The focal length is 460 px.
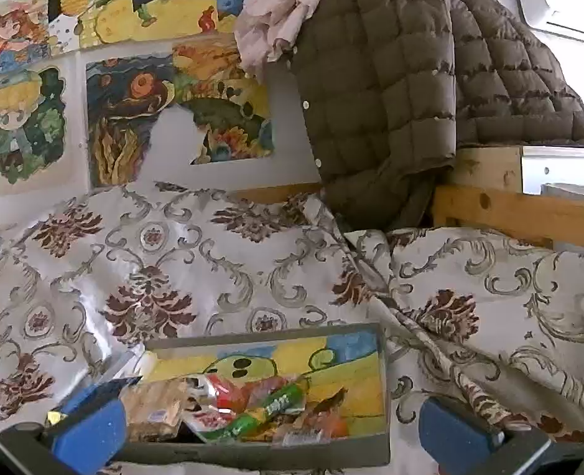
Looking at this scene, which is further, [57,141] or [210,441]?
[57,141]

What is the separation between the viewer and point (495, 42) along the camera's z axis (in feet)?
2.86

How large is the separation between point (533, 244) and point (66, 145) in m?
1.18

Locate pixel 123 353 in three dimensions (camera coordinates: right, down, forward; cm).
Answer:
(-25.5, 17.2, 65.0)

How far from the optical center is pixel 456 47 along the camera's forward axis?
34.39 inches

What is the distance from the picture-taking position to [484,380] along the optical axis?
0.43m

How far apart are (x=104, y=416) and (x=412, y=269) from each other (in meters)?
0.65

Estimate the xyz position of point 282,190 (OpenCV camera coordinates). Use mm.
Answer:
(-25, -129, 1270)

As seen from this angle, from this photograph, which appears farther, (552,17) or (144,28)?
(552,17)

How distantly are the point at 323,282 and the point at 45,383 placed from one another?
48.3 cm

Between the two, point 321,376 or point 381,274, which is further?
point 381,274

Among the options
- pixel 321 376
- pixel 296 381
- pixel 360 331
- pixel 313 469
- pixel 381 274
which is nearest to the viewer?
pixel 313 469

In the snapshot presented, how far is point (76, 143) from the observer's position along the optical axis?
47.14 inches

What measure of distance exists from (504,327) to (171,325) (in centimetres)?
49.7

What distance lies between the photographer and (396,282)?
69.0 centimetres

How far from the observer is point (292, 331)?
611 millimetres

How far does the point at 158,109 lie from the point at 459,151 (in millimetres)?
834

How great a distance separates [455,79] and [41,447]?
2.840 ft

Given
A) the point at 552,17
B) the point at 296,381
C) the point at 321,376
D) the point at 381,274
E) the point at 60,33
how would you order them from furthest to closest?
the point at 552,17 > the point at 60,33 > the point at 381,274 > the point at 321,376 > the point at 296,381

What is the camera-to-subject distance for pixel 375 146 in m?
0.94

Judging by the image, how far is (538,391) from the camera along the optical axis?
36.7 centimetres

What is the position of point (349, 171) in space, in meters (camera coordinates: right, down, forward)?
(0.126, -0.146, 1.009)

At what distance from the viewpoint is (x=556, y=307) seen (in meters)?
0.43
